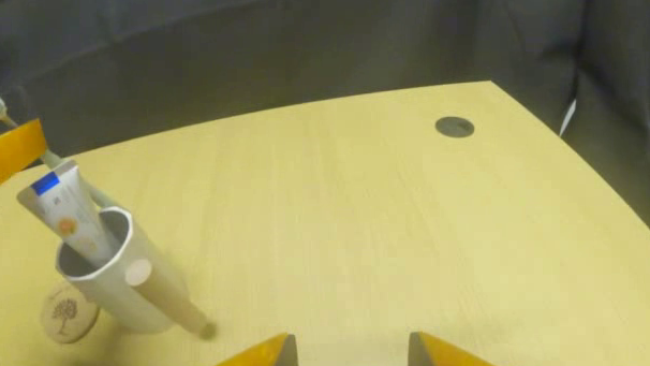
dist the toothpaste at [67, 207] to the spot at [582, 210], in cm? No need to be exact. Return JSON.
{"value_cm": 48}
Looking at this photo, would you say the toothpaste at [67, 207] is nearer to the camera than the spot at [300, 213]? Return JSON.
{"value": true}
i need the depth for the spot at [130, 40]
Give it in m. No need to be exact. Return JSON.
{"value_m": 0.51}
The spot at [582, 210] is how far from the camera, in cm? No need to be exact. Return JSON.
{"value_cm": 31}
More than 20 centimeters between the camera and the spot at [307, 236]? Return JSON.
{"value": true}
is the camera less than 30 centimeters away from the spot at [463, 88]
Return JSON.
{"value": false}
